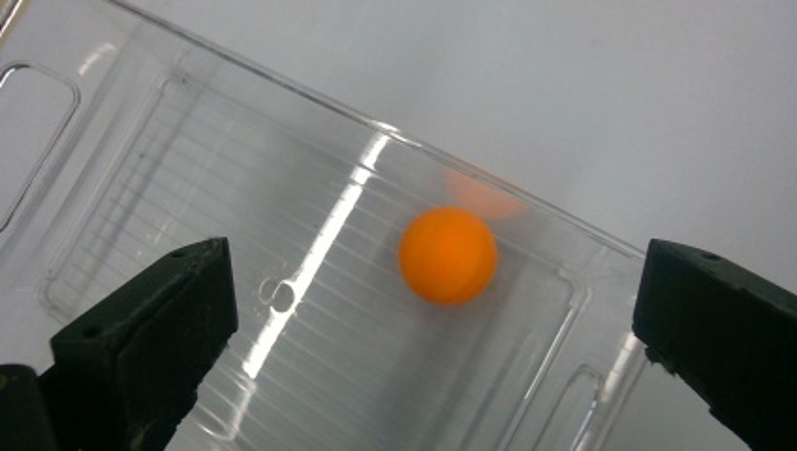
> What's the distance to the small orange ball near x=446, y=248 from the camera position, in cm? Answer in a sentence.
The small orange ball near x=446, y=248 has a depth from the camera of 14.9cm.
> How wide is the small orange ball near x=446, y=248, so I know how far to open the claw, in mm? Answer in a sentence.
The true width of the small orange ball near x=446, y=248 is 36mm.
